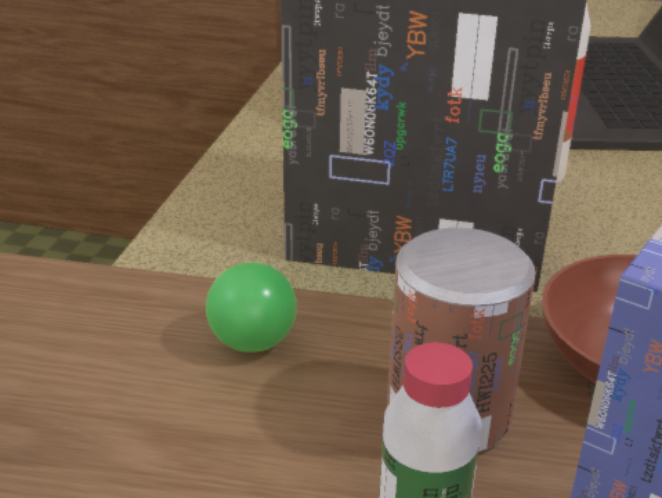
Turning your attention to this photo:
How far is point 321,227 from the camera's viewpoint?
25.96 inches

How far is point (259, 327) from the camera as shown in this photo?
21.60 inches

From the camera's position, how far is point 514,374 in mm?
486

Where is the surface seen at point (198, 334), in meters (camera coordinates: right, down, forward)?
(-0.087, 0.056, 0.597)

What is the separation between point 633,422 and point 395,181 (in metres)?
0.331

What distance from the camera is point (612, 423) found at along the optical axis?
329mm

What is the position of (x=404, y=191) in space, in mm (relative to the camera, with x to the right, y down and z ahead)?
(51, -40, 631)

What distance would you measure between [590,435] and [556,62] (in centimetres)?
29.6

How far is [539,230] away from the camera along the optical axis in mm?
624

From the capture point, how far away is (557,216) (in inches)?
29.48

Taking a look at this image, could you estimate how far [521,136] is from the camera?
592 mm

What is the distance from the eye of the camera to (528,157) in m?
0.598

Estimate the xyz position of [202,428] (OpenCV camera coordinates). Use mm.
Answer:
(-73, 103, 520)

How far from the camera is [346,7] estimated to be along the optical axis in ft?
1.881
